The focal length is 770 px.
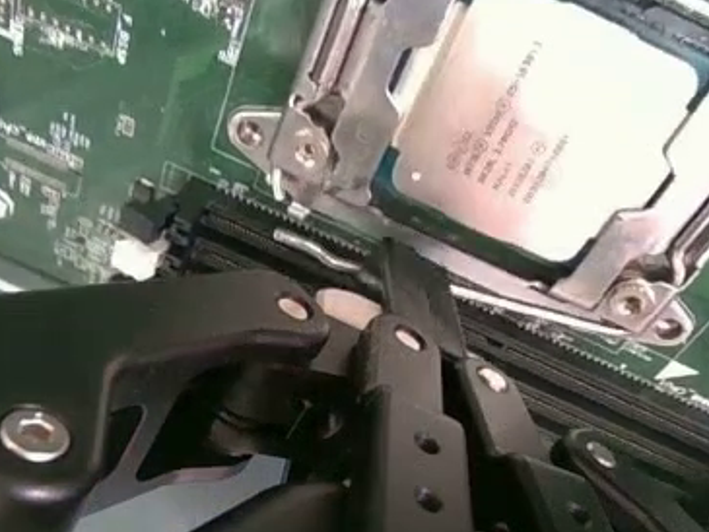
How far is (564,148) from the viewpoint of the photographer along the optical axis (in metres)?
0.135

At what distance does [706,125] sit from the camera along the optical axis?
0.422 feet

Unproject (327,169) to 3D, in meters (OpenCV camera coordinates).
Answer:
(-0.005, -0.018, 0.151)

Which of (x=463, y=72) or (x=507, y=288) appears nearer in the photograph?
(x=463, y=72)

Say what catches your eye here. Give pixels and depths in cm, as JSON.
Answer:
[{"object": "motherboard socket", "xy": [313, 138], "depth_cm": 14.7}, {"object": "cpu", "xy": [566, 105], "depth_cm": 13.1}]

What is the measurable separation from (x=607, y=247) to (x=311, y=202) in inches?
2.30

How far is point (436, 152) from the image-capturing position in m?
0.141

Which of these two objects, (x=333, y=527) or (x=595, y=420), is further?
(x=595, y=420)

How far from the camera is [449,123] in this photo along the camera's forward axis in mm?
137

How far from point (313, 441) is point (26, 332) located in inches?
1.84

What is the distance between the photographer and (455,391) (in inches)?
4.82

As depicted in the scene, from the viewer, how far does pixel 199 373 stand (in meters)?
0.105

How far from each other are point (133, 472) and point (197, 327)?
2.0cm

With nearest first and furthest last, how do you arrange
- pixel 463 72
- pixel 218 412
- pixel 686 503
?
pixel 218 412 → pixel 463 72 → pixel 686 503

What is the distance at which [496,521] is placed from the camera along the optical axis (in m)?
0.099

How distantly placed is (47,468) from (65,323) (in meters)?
0.022

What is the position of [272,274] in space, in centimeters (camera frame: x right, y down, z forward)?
(-1.3, 0.1, 12.0)

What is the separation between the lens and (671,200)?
138 millimetres
